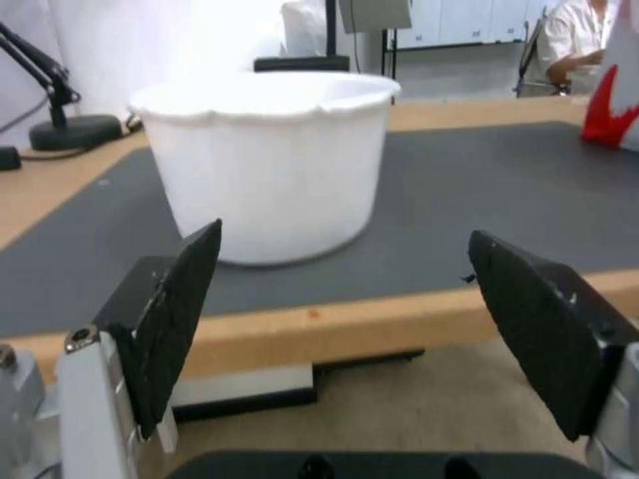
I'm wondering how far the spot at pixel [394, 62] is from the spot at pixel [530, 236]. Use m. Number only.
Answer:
2.407
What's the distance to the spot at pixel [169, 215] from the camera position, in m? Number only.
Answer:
0.340
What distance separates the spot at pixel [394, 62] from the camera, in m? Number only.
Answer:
2.441
